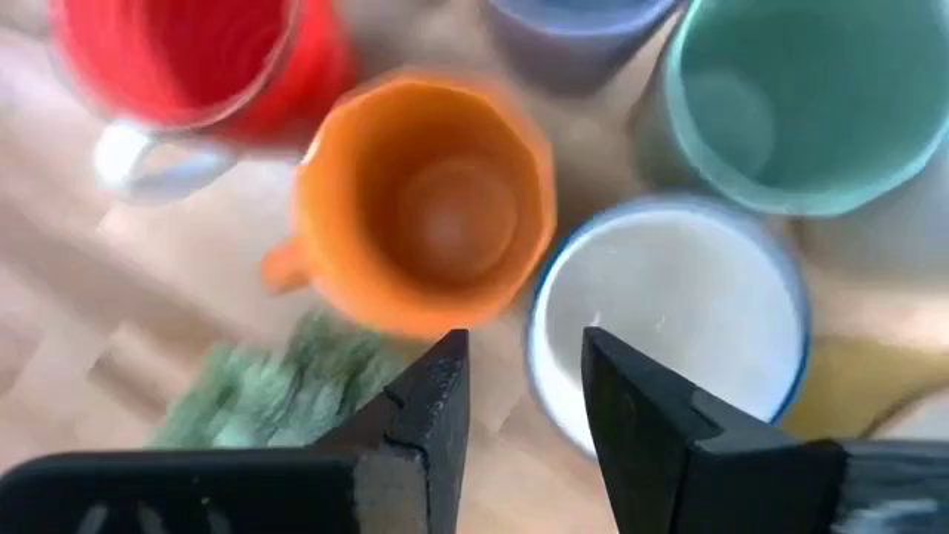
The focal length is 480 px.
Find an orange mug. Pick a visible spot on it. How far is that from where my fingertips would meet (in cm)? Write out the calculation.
Where the fingertips would meet: at (528, 350), depth ≈ 10.9 cm
Orange mug: at (426, 205), depth ≈ 25.1 cm
Forward = object depth - fingertip depth = 25.1 - 10.9 = 14.2 cm
Right of the fingertips ≈ -4.0 cm
Down from the fingertips ≈ -5.1 cm
Total distance = √(forward² + right² + down²) = √(14.2² + (-4.0)² + (-5.1)²) = 15.6 cm
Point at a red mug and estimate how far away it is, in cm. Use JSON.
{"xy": [150, 64], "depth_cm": 17.3}
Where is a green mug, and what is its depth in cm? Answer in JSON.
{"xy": [792, 111], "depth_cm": 21.8}
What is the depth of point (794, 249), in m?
0.246
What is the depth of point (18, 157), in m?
0.315
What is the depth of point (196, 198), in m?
0.309
